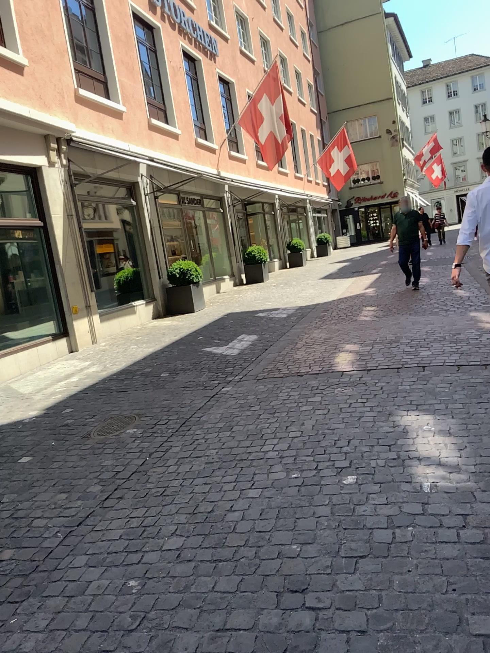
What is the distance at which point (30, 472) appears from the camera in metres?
3.70

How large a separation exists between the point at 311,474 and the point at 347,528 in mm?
600

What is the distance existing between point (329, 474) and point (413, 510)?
1.87 ft

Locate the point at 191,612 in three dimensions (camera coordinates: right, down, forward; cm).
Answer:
(-20, 105, 199)

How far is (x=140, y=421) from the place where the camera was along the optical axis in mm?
4465

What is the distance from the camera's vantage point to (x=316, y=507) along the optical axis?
8.50 feet

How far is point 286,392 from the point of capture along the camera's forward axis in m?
4.63

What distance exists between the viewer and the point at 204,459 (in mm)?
3453

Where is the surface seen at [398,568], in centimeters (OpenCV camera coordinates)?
(57, 92, 205)

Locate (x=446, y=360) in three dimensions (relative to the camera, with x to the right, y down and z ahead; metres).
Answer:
(1.80, 0.32, 4.91)

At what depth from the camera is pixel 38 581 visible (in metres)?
2.40

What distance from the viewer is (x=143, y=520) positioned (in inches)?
109

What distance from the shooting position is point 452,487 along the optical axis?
261cm

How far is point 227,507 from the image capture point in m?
2.75

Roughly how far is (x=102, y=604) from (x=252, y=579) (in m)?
0.60

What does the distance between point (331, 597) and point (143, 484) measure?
1.57m
